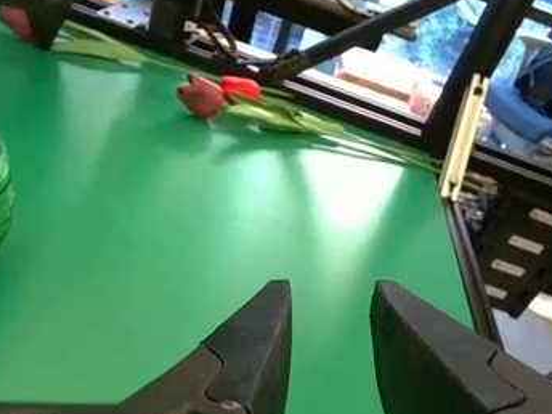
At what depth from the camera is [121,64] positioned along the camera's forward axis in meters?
0.587

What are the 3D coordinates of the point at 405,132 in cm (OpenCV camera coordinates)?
(16.6, -9.6, 67.3)

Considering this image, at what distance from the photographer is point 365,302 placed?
9.5 centimetres

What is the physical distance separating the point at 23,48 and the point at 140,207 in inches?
10.97

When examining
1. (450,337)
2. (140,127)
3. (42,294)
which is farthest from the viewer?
(140,127)

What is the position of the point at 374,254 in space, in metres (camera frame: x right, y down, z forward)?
(0.083, 0.040, 0.439)

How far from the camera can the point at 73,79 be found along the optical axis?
518 millimetres

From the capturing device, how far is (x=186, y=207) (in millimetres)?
403

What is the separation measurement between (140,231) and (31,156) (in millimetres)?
111

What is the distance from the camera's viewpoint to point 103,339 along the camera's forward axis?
277mm

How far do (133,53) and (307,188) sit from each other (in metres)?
0.285

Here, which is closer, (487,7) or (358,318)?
(358,318)

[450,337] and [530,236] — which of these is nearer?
[450,337]

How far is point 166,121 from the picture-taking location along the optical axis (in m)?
0.509

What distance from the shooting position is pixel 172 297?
12.60 inches

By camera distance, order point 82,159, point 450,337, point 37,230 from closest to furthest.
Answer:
point 450,337, point 37,230, point 82,159

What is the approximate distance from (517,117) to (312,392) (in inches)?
101.72

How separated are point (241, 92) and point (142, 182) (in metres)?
0.204

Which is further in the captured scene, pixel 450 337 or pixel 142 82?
pixel 142 82

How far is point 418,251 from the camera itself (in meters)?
0.469

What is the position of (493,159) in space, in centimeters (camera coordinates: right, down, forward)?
(28.5, -6.2, 68.4)

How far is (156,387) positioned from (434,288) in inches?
15.58

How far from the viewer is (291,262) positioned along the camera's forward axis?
0.391 meters
